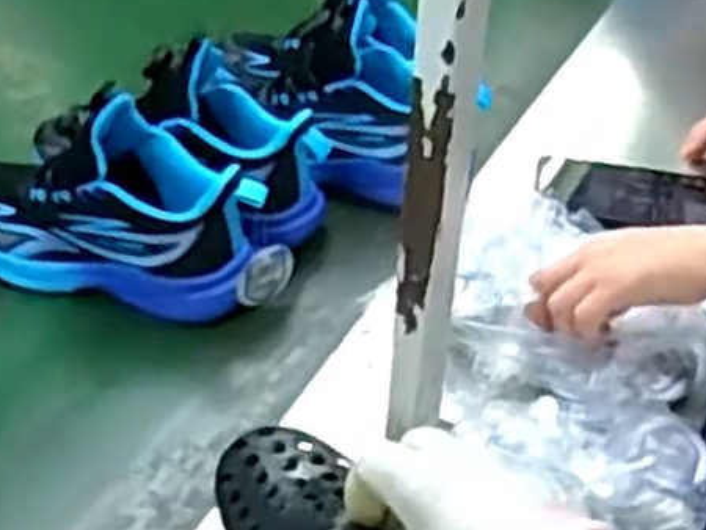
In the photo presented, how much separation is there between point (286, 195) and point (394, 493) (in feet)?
1.399

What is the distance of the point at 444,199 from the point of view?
598 mm

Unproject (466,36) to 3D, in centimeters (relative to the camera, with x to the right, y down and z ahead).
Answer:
(5.1, -10.1, 54.1)

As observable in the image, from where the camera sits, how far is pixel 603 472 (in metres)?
0.675

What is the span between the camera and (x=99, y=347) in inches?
34.01

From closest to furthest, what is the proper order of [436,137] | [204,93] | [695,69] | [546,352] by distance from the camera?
[436,137] → [546,352] → [204,93] → [695,69]

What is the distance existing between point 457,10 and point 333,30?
17.13 inches

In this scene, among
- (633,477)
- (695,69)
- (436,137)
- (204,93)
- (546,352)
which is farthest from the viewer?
(695,69)

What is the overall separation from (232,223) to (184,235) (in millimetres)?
35

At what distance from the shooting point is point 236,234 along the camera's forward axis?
2.774 feet

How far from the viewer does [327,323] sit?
882mm

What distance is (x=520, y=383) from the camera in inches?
31.45

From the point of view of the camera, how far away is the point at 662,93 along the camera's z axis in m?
1.564

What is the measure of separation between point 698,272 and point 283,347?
0.977 ft

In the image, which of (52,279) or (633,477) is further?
(52,279)

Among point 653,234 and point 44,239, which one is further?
point 44,239

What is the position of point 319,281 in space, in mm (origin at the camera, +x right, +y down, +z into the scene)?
(-26, 13, 931)

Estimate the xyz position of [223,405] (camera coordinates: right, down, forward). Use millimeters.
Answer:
(-87, 94, 820)

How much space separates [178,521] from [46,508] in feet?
0.267

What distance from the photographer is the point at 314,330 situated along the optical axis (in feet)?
2.892

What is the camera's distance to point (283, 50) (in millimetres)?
1070

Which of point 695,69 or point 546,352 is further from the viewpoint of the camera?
point 695,69

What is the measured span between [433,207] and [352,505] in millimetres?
148
